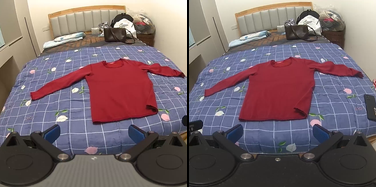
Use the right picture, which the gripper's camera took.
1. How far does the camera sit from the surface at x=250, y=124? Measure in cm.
About 45.0 cm from the camera.
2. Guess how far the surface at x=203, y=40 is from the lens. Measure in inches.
The depth is 52.5 in.
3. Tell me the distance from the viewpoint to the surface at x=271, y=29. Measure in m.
Close to 1.835 m.
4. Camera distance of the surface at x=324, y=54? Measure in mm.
It's 832 mm away.
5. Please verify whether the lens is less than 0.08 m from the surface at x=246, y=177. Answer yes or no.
Yes.
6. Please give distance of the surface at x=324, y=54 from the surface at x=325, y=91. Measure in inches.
Just about 18.3 in.
